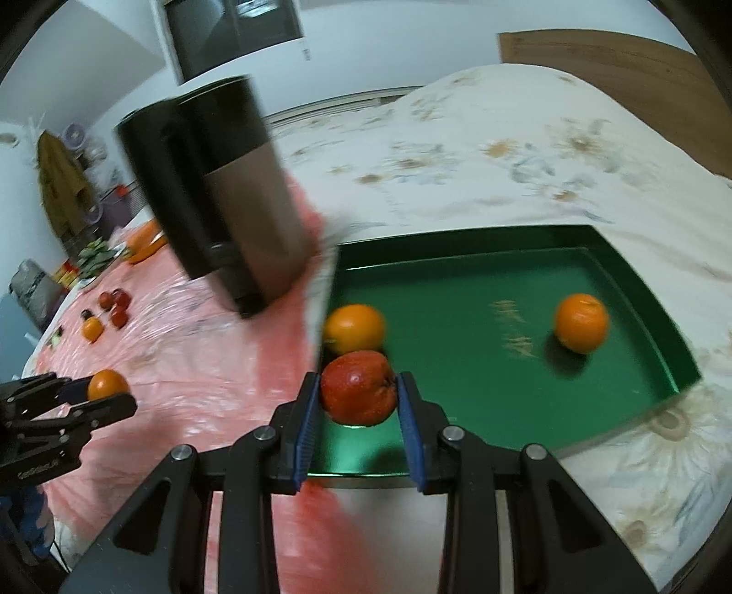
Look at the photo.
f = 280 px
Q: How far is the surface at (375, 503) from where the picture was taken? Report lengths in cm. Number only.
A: 13
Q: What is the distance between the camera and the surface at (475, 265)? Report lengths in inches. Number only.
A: 10
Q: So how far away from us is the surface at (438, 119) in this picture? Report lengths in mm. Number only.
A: 625
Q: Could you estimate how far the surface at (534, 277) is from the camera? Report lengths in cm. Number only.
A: 23
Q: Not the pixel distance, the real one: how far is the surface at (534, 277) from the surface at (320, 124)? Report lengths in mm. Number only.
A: 1147
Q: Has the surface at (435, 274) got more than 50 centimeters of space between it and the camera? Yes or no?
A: no
